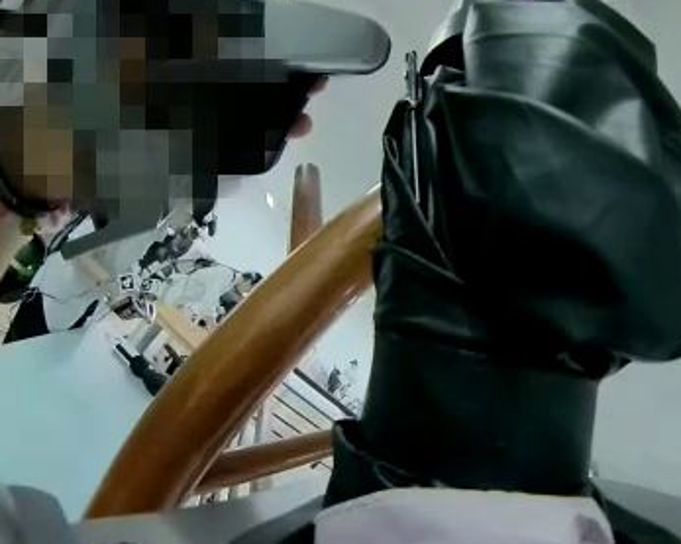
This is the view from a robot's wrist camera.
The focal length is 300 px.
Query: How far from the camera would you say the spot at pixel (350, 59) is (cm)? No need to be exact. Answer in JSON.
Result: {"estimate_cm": 14}
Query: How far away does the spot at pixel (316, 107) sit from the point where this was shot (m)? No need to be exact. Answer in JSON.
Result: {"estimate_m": 3.65}
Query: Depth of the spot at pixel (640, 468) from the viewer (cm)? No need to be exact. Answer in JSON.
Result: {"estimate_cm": 247}
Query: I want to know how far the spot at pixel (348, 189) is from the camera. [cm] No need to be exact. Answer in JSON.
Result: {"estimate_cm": 380}
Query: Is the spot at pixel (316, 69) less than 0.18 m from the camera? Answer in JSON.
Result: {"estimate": true}
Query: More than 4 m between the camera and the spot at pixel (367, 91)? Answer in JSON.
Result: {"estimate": false}
